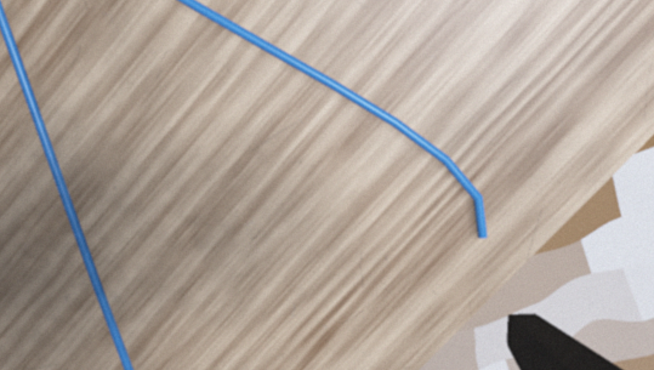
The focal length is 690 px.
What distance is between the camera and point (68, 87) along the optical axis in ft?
0.818

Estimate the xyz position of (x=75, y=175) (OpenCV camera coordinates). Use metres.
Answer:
(-0.096, -0.004, 0.258)

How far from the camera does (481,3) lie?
0.251 metres

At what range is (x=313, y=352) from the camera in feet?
0.927

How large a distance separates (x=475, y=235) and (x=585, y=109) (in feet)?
0.206

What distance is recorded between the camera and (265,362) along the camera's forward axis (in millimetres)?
282

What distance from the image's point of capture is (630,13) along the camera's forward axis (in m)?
0.256

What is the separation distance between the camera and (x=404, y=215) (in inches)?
10.63

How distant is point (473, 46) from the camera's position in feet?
0.836

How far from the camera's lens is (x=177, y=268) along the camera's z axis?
0.270m

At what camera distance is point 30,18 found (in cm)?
24.2

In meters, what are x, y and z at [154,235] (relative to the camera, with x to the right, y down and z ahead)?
(-0.067, 0.020, 0.266)

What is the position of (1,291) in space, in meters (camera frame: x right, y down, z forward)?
(-0.130, 0.043, 0.268)
